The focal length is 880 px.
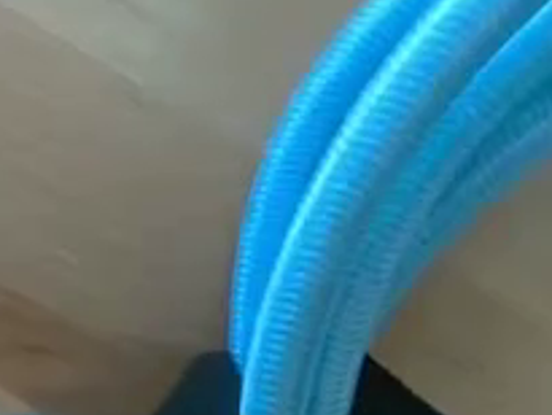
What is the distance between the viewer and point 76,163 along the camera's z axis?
0.112 metres

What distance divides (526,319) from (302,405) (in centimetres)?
4.3

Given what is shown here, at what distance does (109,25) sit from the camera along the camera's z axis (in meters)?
0.107

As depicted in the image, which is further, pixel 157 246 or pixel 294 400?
pixel 157 246

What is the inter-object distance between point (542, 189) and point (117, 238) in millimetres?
54

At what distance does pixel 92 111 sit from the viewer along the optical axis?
0.363 feet

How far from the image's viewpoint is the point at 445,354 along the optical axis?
0.385ft

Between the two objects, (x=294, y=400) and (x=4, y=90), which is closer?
(x=294, y=400)

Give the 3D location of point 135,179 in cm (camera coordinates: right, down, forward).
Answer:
(-1.8, -0.4, 11.3)

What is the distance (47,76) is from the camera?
10.9cm

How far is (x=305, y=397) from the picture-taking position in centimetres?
8.7

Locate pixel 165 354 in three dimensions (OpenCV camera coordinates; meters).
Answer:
(-0.015, 0.020, 0.118)

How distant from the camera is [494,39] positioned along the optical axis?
81mm

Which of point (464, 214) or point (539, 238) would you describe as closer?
point (464, 214)

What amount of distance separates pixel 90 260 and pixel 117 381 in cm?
1.8

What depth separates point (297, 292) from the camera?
0.276ft

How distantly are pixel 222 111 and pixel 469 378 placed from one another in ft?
0.158
